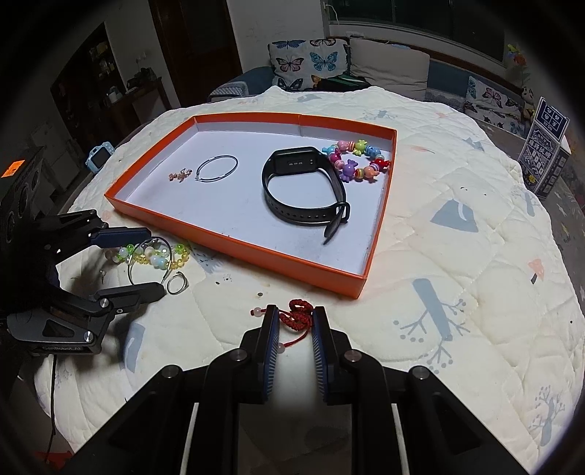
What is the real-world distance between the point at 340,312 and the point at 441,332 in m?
0.066

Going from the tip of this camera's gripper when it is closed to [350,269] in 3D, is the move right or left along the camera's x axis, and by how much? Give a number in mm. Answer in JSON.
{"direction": "right", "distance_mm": 37}

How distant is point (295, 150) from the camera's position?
0.192 metres

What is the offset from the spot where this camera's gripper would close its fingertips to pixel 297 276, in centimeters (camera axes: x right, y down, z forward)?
(0.1, -2.2, 0.9)

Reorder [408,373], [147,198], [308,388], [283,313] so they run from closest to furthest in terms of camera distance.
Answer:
1. [408,373]
2. [308,388]
3. [283,313]
4. [147,198]

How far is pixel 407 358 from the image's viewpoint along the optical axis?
0.343 feet

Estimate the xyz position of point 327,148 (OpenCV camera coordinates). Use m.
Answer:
(0.038, -0.117, 0.231)

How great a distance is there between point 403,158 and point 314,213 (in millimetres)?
138

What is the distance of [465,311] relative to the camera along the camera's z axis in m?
0.111

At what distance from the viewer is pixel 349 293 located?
129 millimetres

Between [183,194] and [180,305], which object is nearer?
[180,305]

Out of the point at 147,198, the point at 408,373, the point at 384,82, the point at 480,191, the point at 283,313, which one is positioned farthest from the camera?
the point at 384,82

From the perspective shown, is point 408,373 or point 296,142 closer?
point 408,373

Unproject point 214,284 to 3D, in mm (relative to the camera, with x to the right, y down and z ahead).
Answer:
(-56, 23, 151)

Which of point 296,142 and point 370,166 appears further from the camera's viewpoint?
point 296,142

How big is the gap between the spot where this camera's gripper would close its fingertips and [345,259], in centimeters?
5.2

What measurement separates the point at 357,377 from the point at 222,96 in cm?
151.2

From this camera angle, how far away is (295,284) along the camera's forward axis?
0.473 ft

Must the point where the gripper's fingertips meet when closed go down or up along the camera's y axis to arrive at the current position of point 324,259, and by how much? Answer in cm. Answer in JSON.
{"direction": "up", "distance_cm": 3.1}

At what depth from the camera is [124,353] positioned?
122mm

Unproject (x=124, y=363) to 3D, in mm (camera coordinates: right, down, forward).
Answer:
(-127, 83, 117)

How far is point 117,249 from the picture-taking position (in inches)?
6.93

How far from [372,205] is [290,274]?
0.308 ft

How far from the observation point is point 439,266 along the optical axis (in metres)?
0.133

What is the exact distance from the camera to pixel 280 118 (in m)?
0.248

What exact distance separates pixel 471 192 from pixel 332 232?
0.158 meters

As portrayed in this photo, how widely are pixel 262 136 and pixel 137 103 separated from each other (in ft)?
10.204
